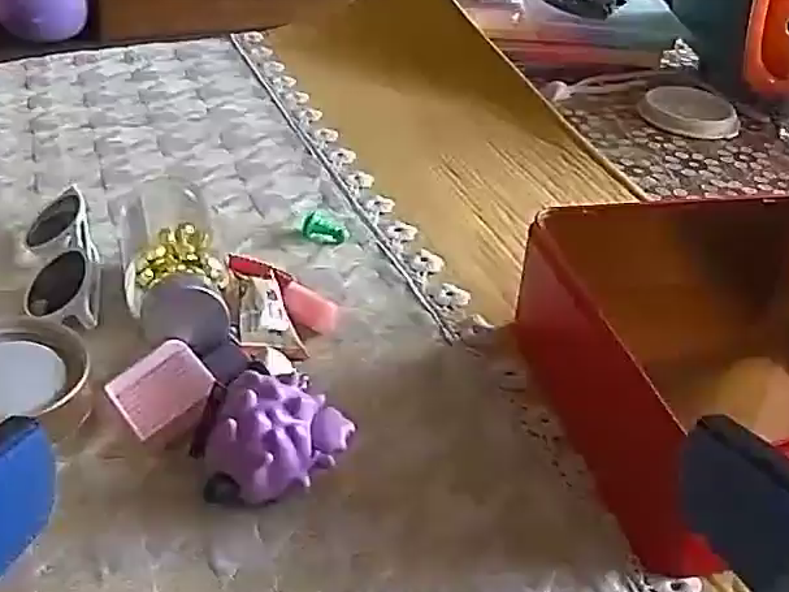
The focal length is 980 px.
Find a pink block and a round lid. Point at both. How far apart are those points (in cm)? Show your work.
Pink block: pixel (160, 388), depth ≈ 41.8 cm
Round lid: pixel (7, 377), depth ≈ 40.4 cm
Gap in the image plane ≈ 6.8 cm
Depth gap = 41.8 - 40.4 = 1.4 cm
Distance = sqrt(gap in the image plane^2 + depth gap^2) = sqrt(6.8^2 + 1.4^2) = 6.9 cm
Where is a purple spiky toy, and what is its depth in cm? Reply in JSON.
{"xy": [274, 433], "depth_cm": 35.4}
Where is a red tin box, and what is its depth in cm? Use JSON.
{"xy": [757, 366], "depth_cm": 47.3}
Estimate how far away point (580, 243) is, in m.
0.48
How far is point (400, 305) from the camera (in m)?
0.51
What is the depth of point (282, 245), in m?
0.56
